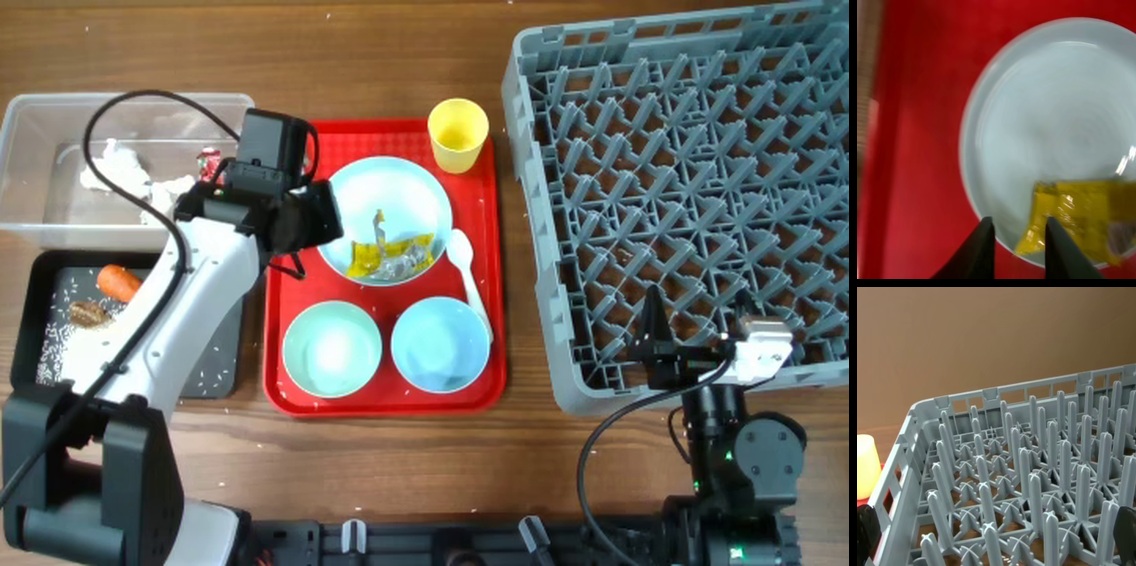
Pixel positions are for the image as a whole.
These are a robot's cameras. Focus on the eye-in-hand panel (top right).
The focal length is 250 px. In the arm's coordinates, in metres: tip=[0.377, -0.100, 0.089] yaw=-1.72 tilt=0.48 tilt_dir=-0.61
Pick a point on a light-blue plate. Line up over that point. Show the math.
Light-blue plate: at (1068, 101)
Going straight down, the gripper lands at: (991, 181)
Error right in the picture ≈ 0.060 m
Error up in the picture ≈ 0.062 m
Picture right, in the arm's axes = (cos(yaw), sin(yaw)) = (cos(-1.72), sin(-1.72)) = (-0.149, -0.989)
Picture up, in the arm's axes = (-sin(yaw), cos(yaw)) = (0.989, -0.149)
Move = error right × picture right + error up × picture up = 0.060 × (-0.149, -0.989) + 0.062 × (0.989, -0.149) = (0.052, -0.069) m
New position = tip + move = (0.377, -0.100) + (0.052, -0.069) = (0.429, -0.169) m
Length of the move = √(0.052² + (-0.069)²) = 0.086 m
Lined up before the move (within 0.02 m)? 0.086 ≥ 0.02, so no
